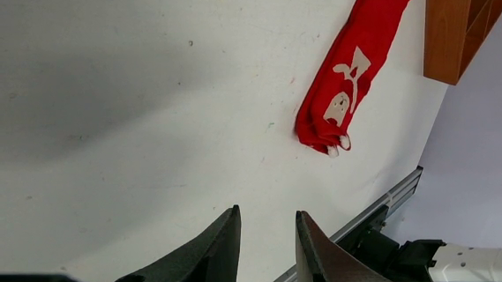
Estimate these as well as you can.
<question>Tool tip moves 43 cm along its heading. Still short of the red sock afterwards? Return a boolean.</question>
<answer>false</answer>
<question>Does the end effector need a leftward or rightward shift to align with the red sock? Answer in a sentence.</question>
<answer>The red sock is positioned to the gripper's right.</answer>
